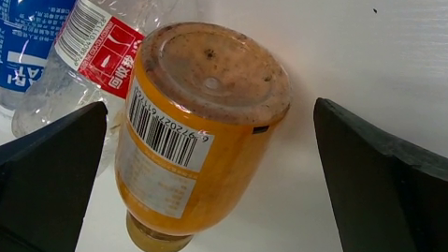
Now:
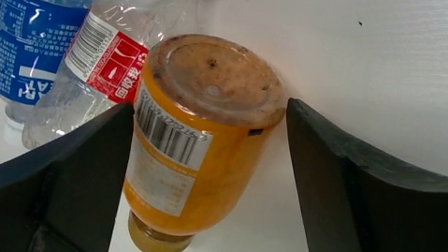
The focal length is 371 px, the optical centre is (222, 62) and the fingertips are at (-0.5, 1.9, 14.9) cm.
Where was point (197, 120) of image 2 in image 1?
[195, 118]
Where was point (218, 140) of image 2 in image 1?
[220, 140]
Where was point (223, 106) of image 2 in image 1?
[223, 102]
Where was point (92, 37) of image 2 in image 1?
[83, 23]
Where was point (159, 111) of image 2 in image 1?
[154, 111]
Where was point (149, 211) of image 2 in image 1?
[147, 212]
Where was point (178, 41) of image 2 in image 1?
[172, 31]
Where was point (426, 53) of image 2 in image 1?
out of view
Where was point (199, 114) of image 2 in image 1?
[198, 113]
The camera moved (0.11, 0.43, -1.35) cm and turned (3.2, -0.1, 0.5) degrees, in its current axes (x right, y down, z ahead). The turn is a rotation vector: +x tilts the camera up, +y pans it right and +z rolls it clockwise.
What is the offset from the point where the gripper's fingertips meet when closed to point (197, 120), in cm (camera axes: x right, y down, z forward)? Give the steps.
In image 1: (195, 118)
Lens distortion: small
Without the rotation = (195, 118) rotated by (-3.2, 0.1, -0.5) degrees = (196, 140)
Parallax in y = 140 - 120 = 20 px
Pixels from centre = 140 - 62 = 78 px
Depth = (focal length × move down - pixels from centre × move ahead) / parallax = (371 × 0.43 - 78 × (-1.35)) / 20 = (159.53 - (-105.3)) / 20 = 264.83 / 20 = 13.2 cm
Right of the camera = (x - centre x) × depth / focal length = (197 - 222) × 13.2 / 371 = -0.9 cm
Down from the camera = (y - centre y) × depth / focal length = (120 - 62) × 13.2 / 371 = 2.1 cm
Offset = (right, down, depth) - fingertips = (-0.9, 2.1, 13.2) - (-0.5, 1.9, 14.9) = (-0.4, 0.2, -1.7) cm
Would the fingertips close on that exact spot? maybe
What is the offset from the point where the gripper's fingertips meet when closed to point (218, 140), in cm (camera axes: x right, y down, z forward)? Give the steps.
In image 1: (220, 140)
Lens distortion: small
Without the rotation = (220, 140) rotated by (-3.2, 0.1, -0.5) degrees = (221, 162)
Parallax in y = 162 - 140 = 22 px
Pixels from centre = 162 - 62 = 100 px
Depth = (focal length × move down - pixels from centre × move ahead) / parallax = (371 × 0.43 - 100 × (-1.35)) / 22 = (159.53 - (-135)) / 22 = 294.53 / 22 = 13.4 cm
Right of the camera = (x - centre x) × depth / focal length = (218 - 222) × 13.4 / 371 = -0.1 cm
Down from the camera = (y - centre y) × depth / focal length = (140 - 62) × 13.4 / 371 = 2.8 cm
Offset = (right, down, depth) - fingertips = (-0.1, 2.8, 13.4) - (-0.5, 1.9, 14.9) = (0.4, 0.9, -1.5) cm
Would the fingertips close on that exact spot? yes
